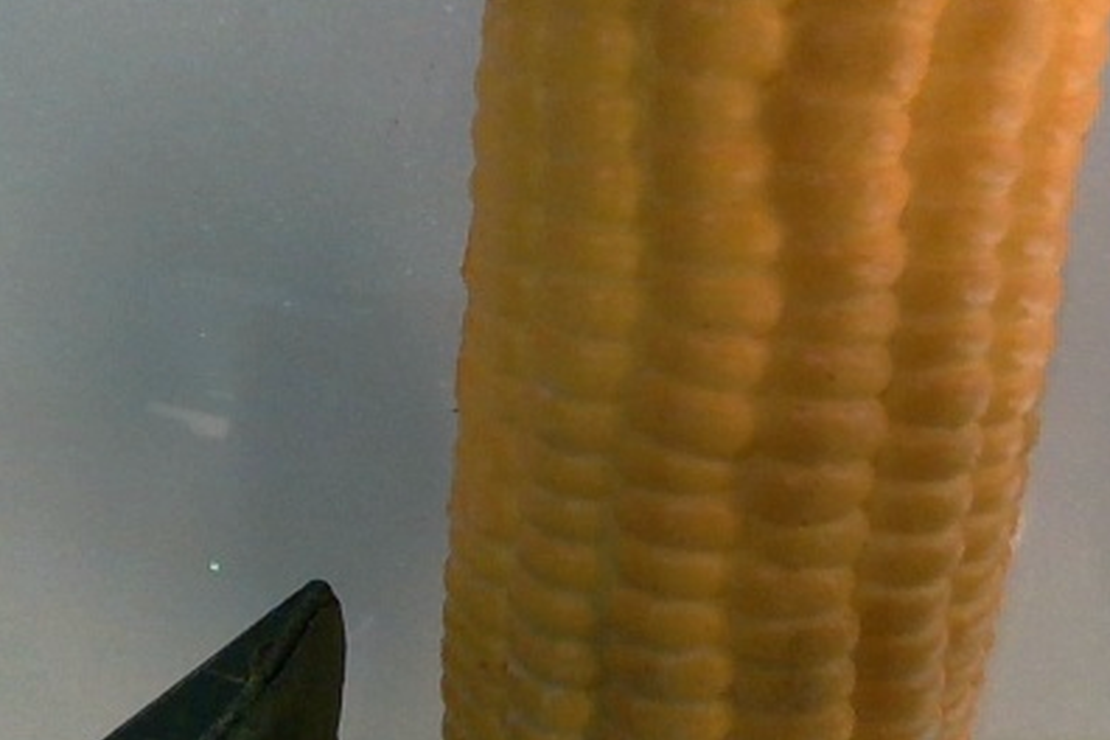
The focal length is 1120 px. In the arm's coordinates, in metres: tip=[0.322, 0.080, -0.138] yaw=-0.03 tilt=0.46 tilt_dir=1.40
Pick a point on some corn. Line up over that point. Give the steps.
Corn: pixel (766, 337)
Going straight down, the gripper lands at: (797, 631)
Error right in the image ≈ -0.007 m
Error up in the image ≈ 0.027 m
Image right, in the arm's axes = (cos(yaw), sin(yaw)) = (cos(-0.03), sin(-0.03)) = (1.000, -0.030)
Image up, in the arm's axes = (-sin(yaw), cos(yaw)) = (0.030, 1.000)
Move = error right × image right + error up × image up = -0.007 × (1.000, -0.030) + 0.027 × (0.030, 1.000) = (-0.006, 0.027) m
New position = tip + move = (0.322, 0.080) + (-0.006, 0.027) = (0.316, 0.107) m
Length of the move = √((-0.006)² + 0.027²) = 0.028 m
Lined up before moving (within 0.02 m)? 0.028 ≥ 0.02, so no
